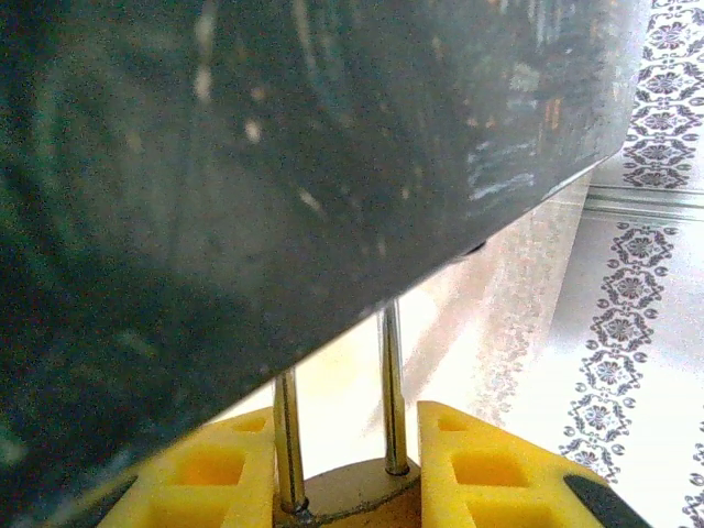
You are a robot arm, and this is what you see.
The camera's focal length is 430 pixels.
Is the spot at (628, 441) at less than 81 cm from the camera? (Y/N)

Y.

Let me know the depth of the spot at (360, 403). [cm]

20.7 cm.

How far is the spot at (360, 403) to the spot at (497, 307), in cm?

19.1 cm.

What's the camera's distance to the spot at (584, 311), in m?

0.604 m.

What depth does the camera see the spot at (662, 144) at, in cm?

50.2 cm.

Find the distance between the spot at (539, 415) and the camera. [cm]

58.7 cm.

